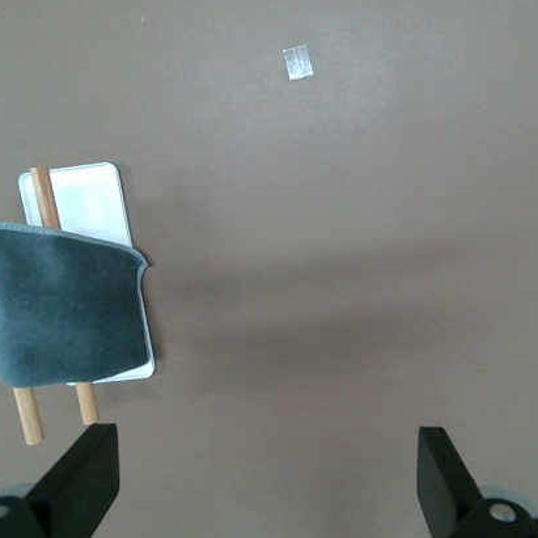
Q: Does a move to the right take the gripper away from the small white tray at column 87, row 191? Reply YES or NO.
A: YES
Q: Which lateral side of the fingertips, as seen in the photo, is the grey cloth at column 55, row 317 on?
A: left
Q: Which vertical direction, in this photo, should the gripper move to put distance between itself and the small white tray at column 87, row 191?
A: down
